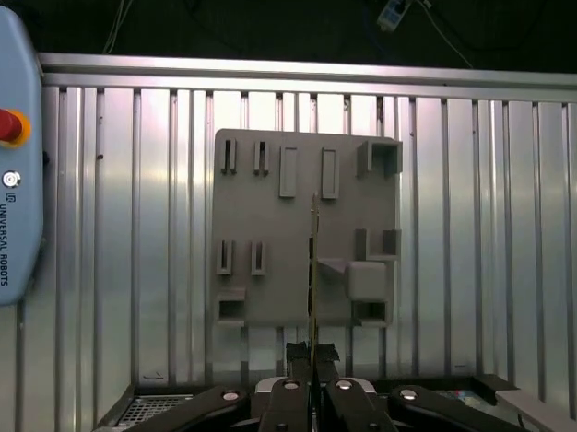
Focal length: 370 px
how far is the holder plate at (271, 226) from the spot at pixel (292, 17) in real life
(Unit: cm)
112.6 cm.
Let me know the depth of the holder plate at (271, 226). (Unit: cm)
40.5 cm.
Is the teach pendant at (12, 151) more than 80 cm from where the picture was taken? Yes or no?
No.
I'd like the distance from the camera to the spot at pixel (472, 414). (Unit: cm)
9.6 cm.
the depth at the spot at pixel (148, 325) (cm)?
39.6 cm.
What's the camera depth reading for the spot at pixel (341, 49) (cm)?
129.0 cm.
